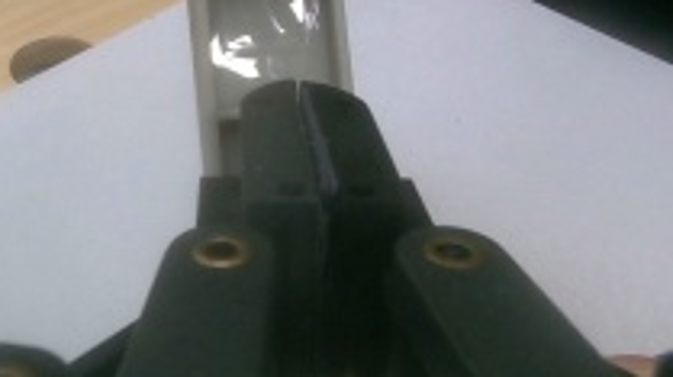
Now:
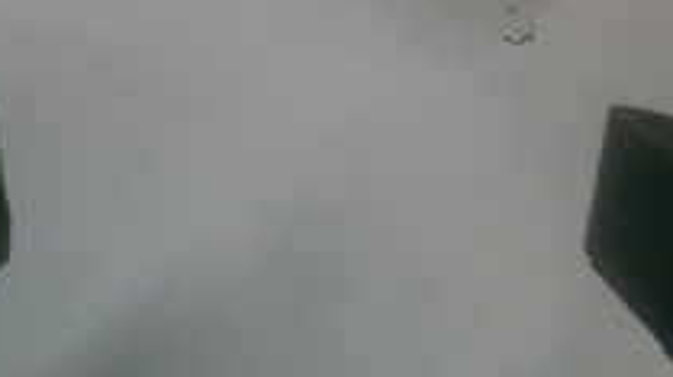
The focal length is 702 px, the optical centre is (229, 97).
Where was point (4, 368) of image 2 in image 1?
out of view
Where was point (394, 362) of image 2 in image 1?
out of view
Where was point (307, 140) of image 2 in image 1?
out of view
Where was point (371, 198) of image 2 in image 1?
out of view
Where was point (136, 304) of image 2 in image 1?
out of view
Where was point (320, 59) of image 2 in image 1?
out of view
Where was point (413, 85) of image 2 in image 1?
out of view
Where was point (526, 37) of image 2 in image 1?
out of view
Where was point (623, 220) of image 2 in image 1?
on the gripper
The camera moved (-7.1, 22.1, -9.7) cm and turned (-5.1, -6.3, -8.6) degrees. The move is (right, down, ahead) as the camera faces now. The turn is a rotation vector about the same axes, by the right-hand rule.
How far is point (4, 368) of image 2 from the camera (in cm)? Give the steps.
Match in image 1: out of view, so can't triangulate
Depth ≈ 13.4 cm
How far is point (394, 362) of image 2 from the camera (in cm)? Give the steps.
Match in image 1: out of view, so can't triangulate
Depth ≈ 14.6 cm
